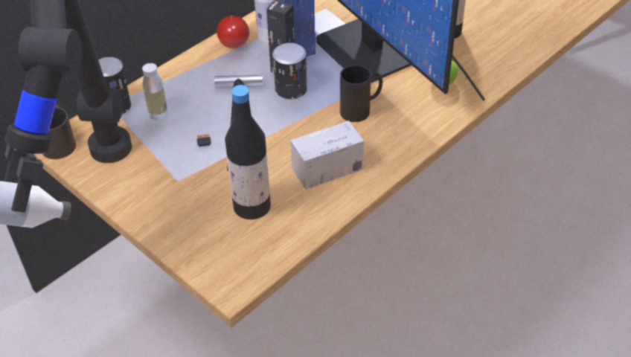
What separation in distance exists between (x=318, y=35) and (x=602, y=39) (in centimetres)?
169.5

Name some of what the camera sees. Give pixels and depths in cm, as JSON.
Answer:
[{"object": "mug", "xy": [357, 92], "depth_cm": 185.4}, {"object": "box", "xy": [327, 155], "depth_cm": 173.2}]

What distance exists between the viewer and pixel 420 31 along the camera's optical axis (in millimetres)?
1841

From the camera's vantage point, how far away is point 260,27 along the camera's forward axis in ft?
6.898

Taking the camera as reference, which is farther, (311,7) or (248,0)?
(248,0)

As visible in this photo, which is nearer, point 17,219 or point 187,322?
point 17,219

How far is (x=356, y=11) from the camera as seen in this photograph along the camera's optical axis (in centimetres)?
204.8

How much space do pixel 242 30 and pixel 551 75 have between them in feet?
5.175

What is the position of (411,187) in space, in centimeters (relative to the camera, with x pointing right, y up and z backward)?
(31.7, -2.8, -284.8)

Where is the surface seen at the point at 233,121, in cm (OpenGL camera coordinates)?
(-15.0, 10.4, -157.8)

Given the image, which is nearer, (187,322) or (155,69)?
(155,69)

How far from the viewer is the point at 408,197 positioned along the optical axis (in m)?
2.816

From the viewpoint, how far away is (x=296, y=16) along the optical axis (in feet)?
6.531

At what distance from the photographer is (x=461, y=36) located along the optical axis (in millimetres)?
2128

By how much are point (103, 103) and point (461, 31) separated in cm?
90.2

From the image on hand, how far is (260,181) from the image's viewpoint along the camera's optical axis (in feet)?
5.426

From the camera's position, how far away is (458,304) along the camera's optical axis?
8.252 ft

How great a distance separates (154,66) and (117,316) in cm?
94.0
